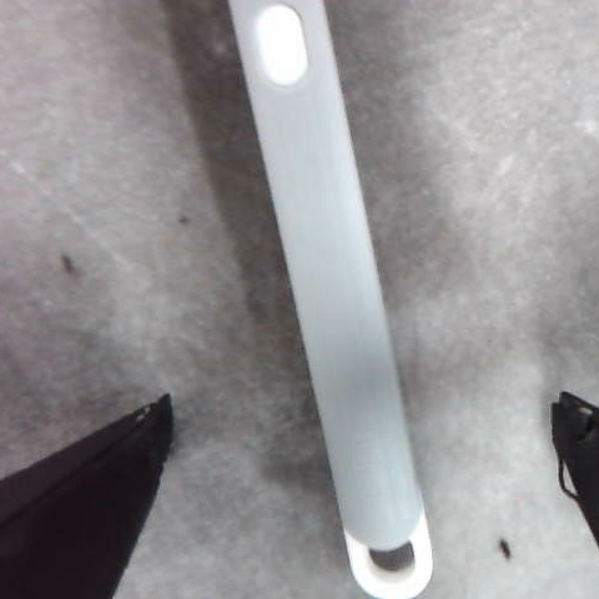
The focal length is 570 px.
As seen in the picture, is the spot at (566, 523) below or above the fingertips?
below
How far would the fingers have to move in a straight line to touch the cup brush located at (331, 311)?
3.0 cm
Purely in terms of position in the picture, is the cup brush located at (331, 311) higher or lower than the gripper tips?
higher
